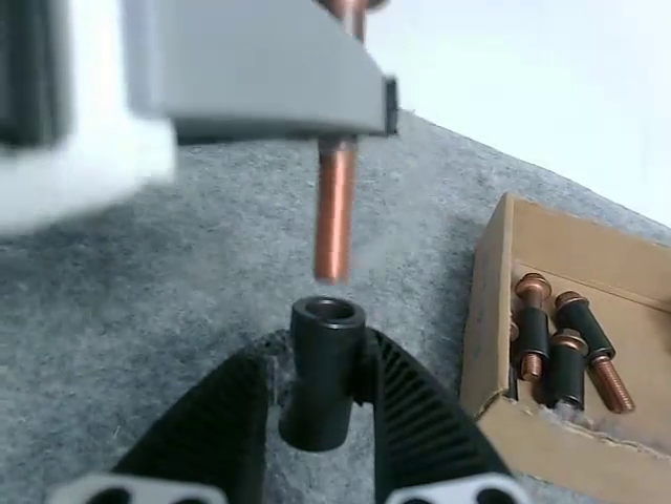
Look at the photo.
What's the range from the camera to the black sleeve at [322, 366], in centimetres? About 11.3 cm.
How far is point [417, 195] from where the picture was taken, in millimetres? About 390 mm.
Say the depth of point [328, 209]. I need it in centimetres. About 11.5 cm.
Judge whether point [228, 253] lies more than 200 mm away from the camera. Yes.
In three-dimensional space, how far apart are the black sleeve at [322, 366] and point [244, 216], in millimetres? About 222 mm.
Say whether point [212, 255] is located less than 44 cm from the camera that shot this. Yes.
